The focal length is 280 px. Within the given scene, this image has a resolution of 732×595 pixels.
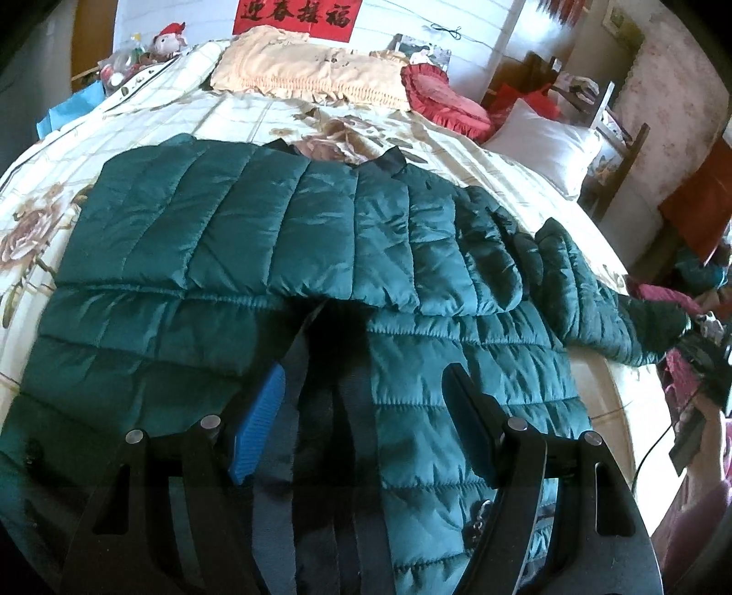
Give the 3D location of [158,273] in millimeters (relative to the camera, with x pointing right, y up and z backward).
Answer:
(-122, 16, -137)

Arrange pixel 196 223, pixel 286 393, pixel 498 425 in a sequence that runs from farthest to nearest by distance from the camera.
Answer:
1. pixel 196 223
2. pixel 286 393
3. pixel 498 425

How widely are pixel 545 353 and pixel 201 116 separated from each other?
629 millimetres

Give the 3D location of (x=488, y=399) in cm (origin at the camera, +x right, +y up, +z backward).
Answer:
(4.3, -3.4, -8.4)

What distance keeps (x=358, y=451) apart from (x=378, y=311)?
90mm

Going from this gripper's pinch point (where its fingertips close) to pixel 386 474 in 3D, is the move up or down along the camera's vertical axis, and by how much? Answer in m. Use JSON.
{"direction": "down", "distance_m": 0.052}

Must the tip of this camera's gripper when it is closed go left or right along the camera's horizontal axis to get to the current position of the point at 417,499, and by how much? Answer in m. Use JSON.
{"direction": "right", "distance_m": 0.028}

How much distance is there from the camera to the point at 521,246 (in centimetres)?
25.6

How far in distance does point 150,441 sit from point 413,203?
0.24m

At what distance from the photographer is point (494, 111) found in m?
0.94

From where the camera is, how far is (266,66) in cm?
61.7

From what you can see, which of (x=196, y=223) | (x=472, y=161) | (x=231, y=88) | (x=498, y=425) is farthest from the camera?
(x=231, y=88)

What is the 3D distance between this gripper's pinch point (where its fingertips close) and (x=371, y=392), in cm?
2.2

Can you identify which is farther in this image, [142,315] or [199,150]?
[199,150]

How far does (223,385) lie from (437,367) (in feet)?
0.40

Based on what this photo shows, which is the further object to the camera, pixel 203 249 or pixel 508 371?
pixel 508 371

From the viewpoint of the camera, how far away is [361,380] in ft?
0.48

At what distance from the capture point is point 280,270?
0.501 ft

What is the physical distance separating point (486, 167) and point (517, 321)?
427 mm

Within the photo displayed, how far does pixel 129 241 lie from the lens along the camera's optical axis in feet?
0.46

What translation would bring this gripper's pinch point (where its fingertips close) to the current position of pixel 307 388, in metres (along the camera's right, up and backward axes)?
(-0.027, -0.011, -0.007)

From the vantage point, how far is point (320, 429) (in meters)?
0.13

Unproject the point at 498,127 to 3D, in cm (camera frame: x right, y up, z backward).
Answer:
(52.2, 65.5, -83.9)

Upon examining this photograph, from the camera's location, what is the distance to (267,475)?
0.10m

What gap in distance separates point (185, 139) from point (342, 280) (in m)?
0.27

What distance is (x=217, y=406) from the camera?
4.56 inches

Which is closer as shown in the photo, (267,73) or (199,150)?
(199,150)
